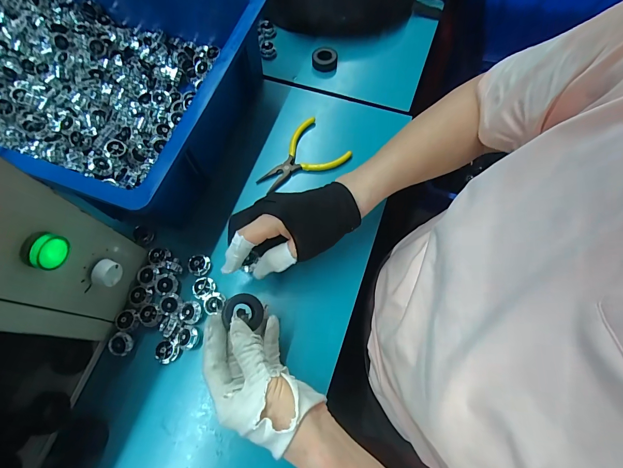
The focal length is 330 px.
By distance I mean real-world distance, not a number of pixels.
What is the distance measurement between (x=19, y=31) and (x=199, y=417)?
1.898 ft

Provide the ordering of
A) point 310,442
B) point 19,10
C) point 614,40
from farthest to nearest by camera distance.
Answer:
point 19,10
point 310,442
point 614,40

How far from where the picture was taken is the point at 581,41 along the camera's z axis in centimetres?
24.3

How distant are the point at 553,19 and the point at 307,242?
113.7 centimetres

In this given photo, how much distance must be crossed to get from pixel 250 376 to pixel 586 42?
0.36 meters

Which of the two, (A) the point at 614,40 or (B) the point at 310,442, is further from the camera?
(B) the point at 310,442

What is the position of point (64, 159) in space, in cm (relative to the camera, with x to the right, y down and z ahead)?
(-29.1, -8.8, 39.2)

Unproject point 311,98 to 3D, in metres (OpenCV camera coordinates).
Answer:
(0.000, -0.196, 0.481)

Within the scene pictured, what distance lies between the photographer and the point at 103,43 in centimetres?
48.3

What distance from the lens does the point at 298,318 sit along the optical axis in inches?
15.42

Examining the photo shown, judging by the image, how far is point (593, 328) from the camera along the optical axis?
173 mm

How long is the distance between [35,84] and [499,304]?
60.8cm

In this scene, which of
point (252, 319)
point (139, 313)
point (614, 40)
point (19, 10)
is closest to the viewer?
point (614, 40)

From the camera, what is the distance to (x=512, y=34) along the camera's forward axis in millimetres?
1014

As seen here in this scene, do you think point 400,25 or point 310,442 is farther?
point 400,25

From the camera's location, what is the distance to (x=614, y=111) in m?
0.19

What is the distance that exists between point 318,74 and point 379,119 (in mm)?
125

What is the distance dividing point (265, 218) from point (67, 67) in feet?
1.32

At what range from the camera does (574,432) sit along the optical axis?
171 mm

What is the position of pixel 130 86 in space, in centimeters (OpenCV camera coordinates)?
(-24.7, -20.1, 45.3)

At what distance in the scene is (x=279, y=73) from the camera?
1.634ft

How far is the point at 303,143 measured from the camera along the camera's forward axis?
18.07 inches
